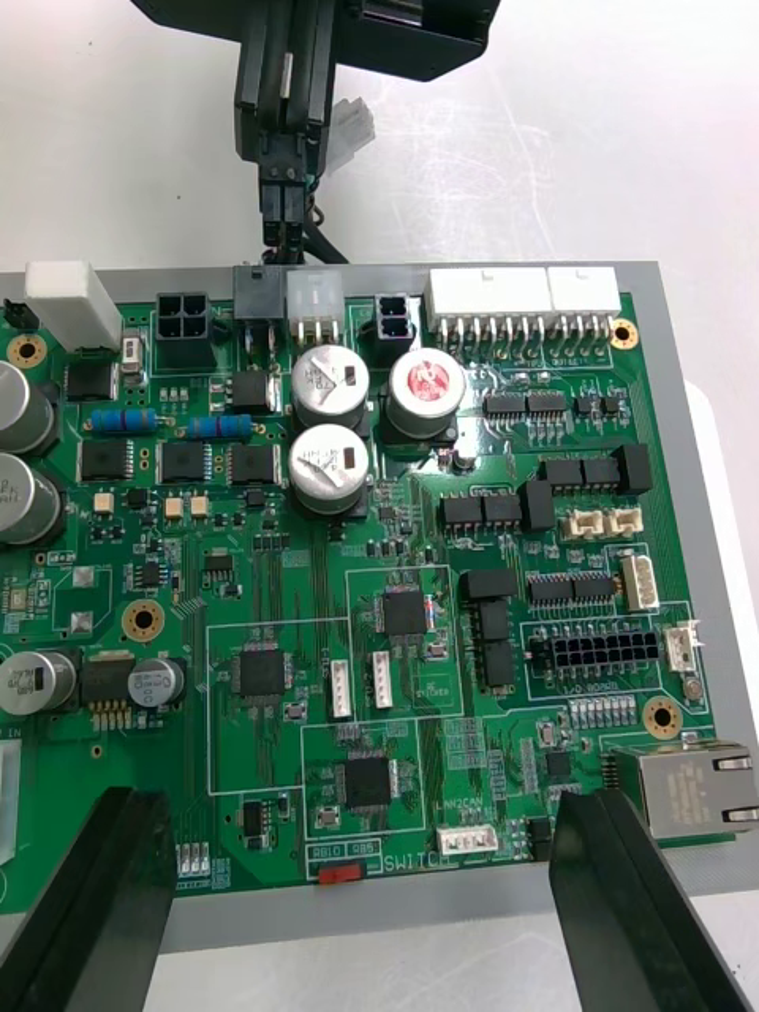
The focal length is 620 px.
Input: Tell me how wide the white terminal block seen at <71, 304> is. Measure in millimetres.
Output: 20 mm
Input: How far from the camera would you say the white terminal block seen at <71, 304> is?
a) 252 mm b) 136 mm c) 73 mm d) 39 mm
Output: b
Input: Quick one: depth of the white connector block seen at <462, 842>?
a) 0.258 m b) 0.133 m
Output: b
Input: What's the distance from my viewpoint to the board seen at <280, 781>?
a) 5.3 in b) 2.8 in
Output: a
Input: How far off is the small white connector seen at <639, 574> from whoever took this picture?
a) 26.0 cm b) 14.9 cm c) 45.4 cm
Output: b
